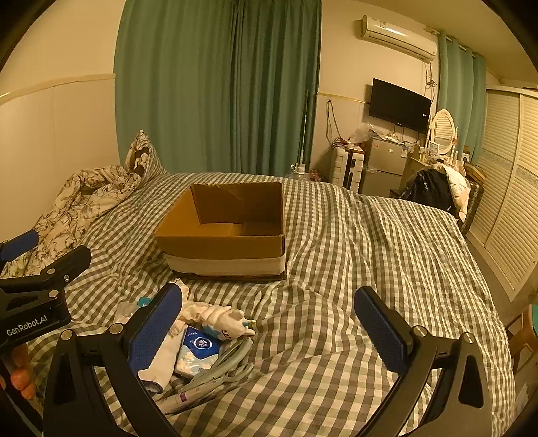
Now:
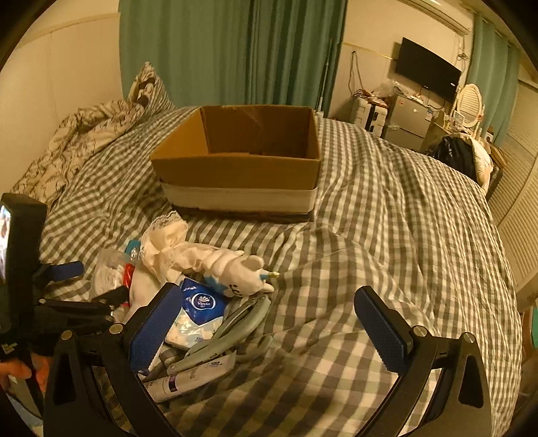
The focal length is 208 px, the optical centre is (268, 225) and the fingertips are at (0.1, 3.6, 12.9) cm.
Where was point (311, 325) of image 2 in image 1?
[280, 355]
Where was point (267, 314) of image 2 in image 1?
[250, 350]
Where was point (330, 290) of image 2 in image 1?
[294, 331]
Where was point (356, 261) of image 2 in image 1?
[315, 308]
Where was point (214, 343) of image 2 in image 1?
[211, 371]
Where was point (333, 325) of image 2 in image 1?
[297, 355]
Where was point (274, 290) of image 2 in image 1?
[255, 333]
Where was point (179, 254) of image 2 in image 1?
[183, 310]
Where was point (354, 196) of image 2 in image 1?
[321, 254]
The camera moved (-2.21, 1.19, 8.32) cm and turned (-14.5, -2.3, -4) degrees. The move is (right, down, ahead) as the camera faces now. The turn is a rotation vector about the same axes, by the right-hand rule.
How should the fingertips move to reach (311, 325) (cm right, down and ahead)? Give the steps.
Same point in image 1: (280, 355)
Lens distortion: too large to triangulate
Depth ≈ 15.8 cm
Right of the camera ≈ 3.6 cm
Down from the camera ≈ 8.4 cm
Offset = (right, down, depth) - fingertips = (3.6, 8.4, 15.8) - (0.1, 3.6, 12.9) = (3.5, 4.8, 2.9) cm
Between the fingers? no
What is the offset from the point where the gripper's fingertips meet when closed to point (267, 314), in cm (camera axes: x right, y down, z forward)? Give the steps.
Same point in image 1: (250, 350)
Lens distortion: too large to triangulate
Depth ≈ 19.1 cm
Right of the camera ≈ -0.1 cm
Down from the camera ≈ 8.7 cm
Offset = (right, down, depth) - fingertips = (-0.1, 8.7, 19.1) - (0.1, 3.6, 12.9) = (-0.2, 5.1, 6.2) cm
Between the fingers? no
